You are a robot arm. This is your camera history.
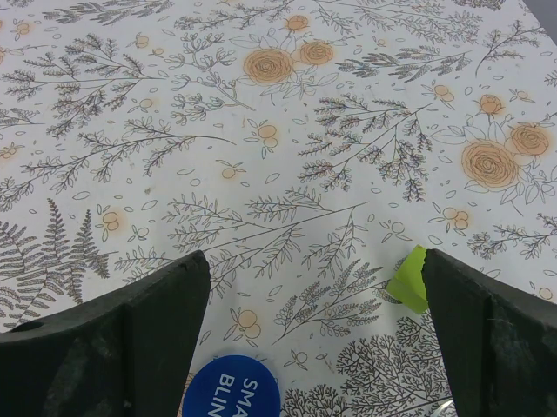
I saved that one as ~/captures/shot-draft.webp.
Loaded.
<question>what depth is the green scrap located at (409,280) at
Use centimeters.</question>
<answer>19.0 centimeters</answer>
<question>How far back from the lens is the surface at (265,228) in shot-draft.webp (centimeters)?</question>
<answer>23.6 centimeters</answer>
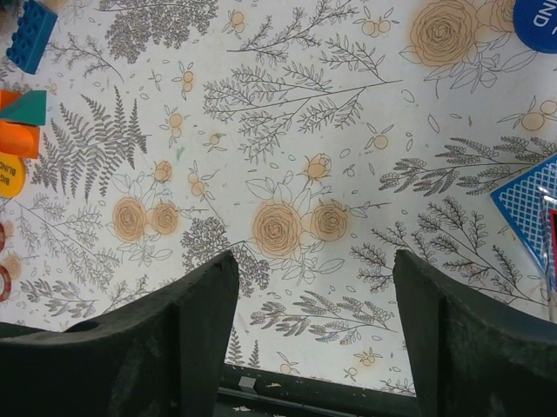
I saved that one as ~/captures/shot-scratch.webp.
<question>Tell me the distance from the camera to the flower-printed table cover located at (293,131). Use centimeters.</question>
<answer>27.3 centimeters</answer>
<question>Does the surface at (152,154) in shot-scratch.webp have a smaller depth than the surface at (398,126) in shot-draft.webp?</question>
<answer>nope</answer>
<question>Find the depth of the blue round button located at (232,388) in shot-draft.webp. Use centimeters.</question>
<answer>19.3 centimeters</answer>
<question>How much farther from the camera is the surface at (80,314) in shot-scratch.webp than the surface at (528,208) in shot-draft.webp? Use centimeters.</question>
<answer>14.9 centimeters</answer>
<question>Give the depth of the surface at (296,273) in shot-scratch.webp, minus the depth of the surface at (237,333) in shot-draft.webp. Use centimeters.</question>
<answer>6.5 centimeters</answer>
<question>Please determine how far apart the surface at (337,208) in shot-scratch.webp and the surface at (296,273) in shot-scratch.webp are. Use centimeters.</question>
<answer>5.7 centimeters</answer>
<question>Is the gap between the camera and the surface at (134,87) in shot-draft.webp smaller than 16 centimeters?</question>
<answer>nope</answer>
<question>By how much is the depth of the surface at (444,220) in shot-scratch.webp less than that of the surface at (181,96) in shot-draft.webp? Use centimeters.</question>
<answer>6.4 centimeters</answer>
